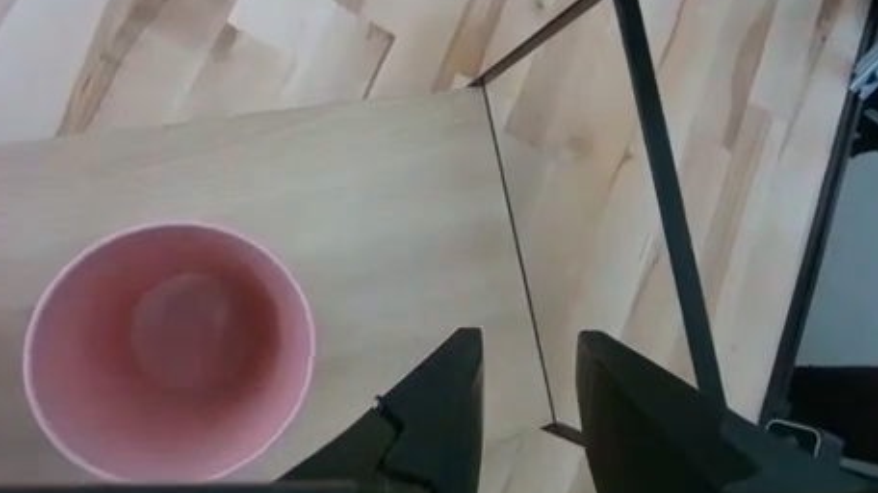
Sliding the pink-red cup at pixel x=170, y=351 over to the shelf board at pixel x=335, y=164 would move it in the image in this vertical direction: up.
Horizontal move in the image needed to bring the shelf board at pixel x=335, y=164 to the pink-red cup at pixel x=170, y=351: left.
